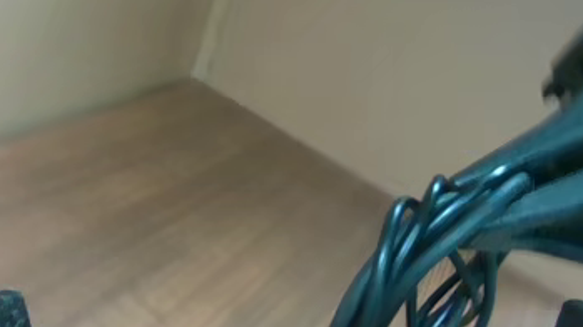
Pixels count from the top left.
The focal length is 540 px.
**Question:** Is distance camera to the point at (298, 306) smaller than 130 cm?
(a) Yes
(b) No
**Answer:** a

**Question:** Compare the point at (194, 314) with the point at (157, 149): which one is closer to the camera?
(a) the point at (157, 149)
(b) the point at (194, 314)
**Answer:** b

**Question:** At what distance from the camera does the point at (438, 55) appear?
(a) 82.7 cm
(b) 172.9 cm
**Answer:** a

